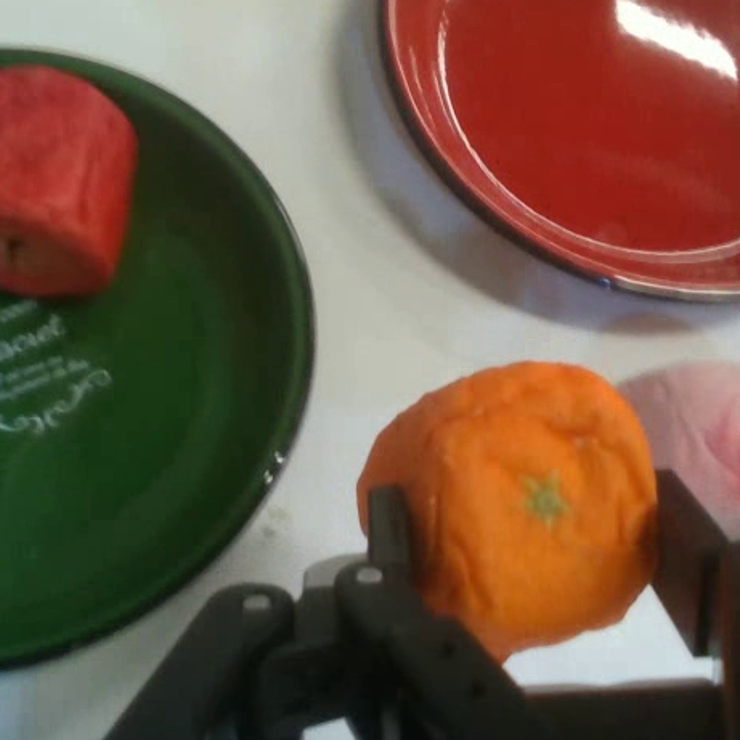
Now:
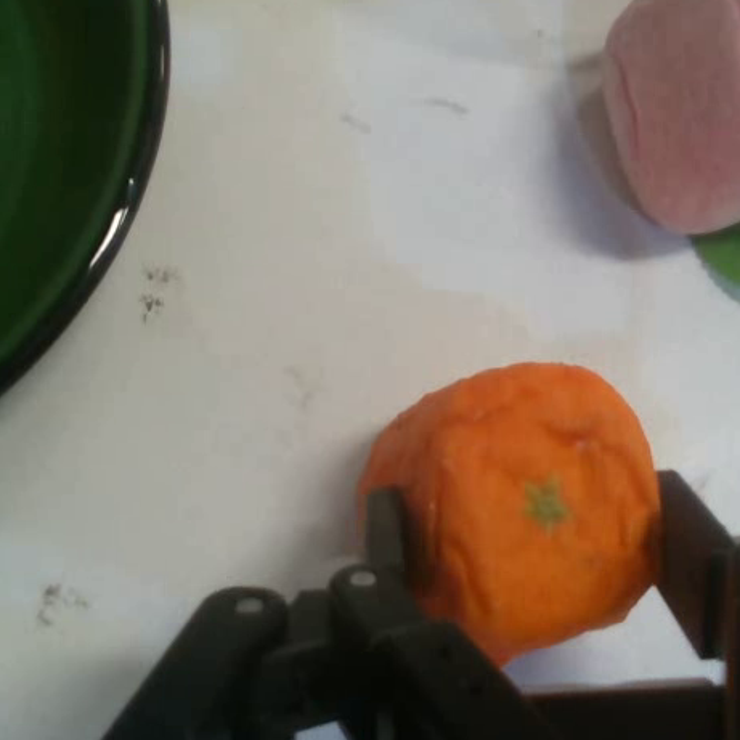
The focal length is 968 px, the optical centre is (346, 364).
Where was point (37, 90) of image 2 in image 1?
[219, 379]
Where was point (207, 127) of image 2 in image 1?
[325, 415]
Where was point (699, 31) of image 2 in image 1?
[655, 429]
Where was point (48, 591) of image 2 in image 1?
hidden
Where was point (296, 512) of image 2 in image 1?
hidden
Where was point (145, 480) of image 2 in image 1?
hidden
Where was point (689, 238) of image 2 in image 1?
hidden
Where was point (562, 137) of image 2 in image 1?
hidden
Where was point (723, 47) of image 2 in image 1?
[667, 446]
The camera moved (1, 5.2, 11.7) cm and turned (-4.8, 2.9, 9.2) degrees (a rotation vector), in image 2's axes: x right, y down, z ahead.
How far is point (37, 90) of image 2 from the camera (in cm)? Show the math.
Same point in image 1: (219, 379)
Lens distortion: small
Without the rotation = (219, 379) rotated by (4.8, -2.9, -9.2) degrees = (166, 322)
Parallax in y = 322 - 90 = 232 px
Pixels from centre = 322 - 364 = -42 px
Depth = (focal length * move down - pixels from centre * move ahead) / parallax = (968 * 5.2 - (-42) * 11.7) / 232 = (5033.6 - (-491.4)) / 232 = 5525 / 232 = 23.8 cm
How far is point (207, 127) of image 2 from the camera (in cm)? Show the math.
Same point in image 1: (325, 415)
Lens distortion: small
Without the rotation = (325, 415) rotated by (4.8, -2.9, -9.2) degrees = (278, 341)
Parallax in y = 341 - 127 = 214 px
Pixels from centre = 341 - 364 = -23 px
Depth = (focal length * move down - pixels from centre * move ahead) / parallax = (968 * 5.2 - (-23) * 11.7) / 214 = (5033.6 - (-269.1)) / 214 = 5302.7 / 214 = 24.8 cm
